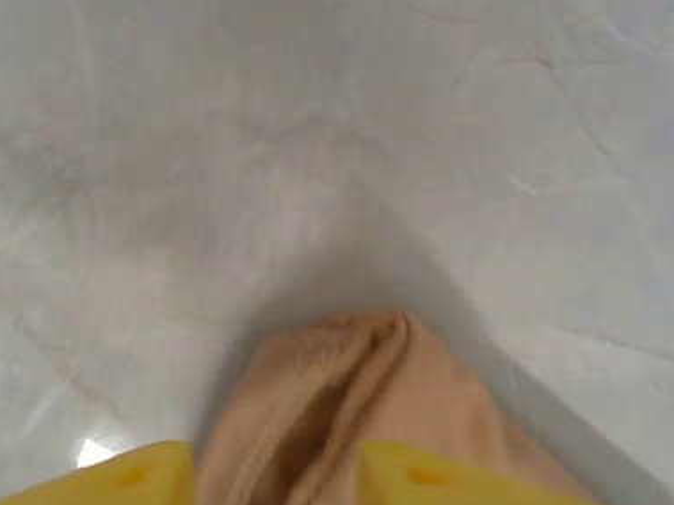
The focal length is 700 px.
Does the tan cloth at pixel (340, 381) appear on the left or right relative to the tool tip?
right

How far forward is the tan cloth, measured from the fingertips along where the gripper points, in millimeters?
about 30 millimetres

